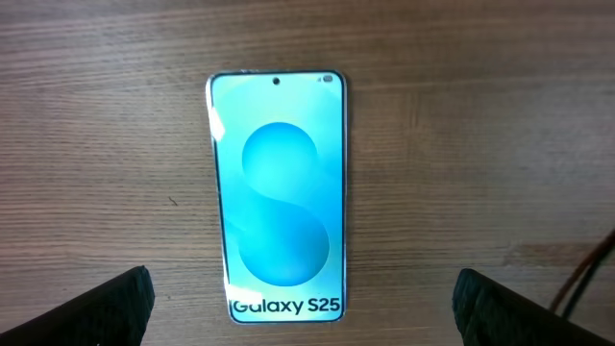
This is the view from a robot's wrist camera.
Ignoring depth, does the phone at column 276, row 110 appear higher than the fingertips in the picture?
Yes.
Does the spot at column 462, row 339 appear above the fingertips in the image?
No.
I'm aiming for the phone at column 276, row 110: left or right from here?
Left.
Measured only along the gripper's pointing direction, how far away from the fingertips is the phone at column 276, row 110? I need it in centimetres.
9 centimetres.
